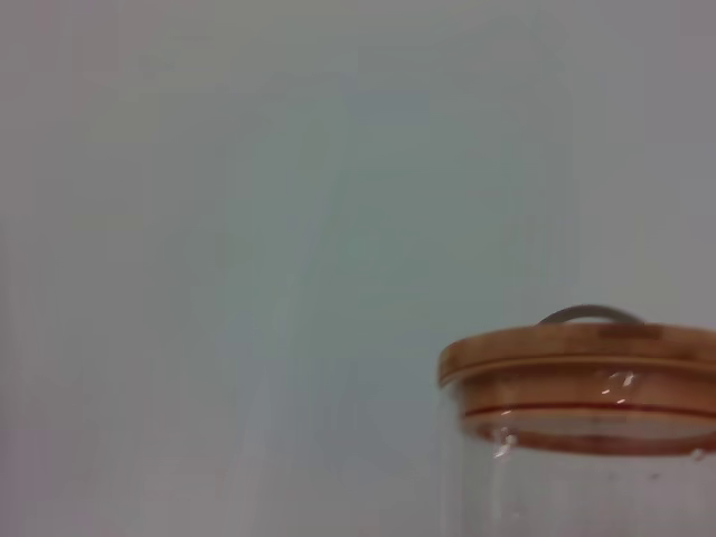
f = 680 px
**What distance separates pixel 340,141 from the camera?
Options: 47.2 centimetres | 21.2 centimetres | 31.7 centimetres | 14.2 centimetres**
47.2 centimetres

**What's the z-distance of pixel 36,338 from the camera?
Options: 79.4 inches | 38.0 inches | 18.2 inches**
18.2 inches

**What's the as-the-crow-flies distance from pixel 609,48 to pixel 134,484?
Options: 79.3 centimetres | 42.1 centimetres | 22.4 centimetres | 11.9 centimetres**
42.1 centimetres

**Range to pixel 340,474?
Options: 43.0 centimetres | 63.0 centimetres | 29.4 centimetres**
43.0 centimetres

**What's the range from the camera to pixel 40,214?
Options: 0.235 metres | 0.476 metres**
0.476 metres

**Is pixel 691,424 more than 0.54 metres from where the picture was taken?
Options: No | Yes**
No

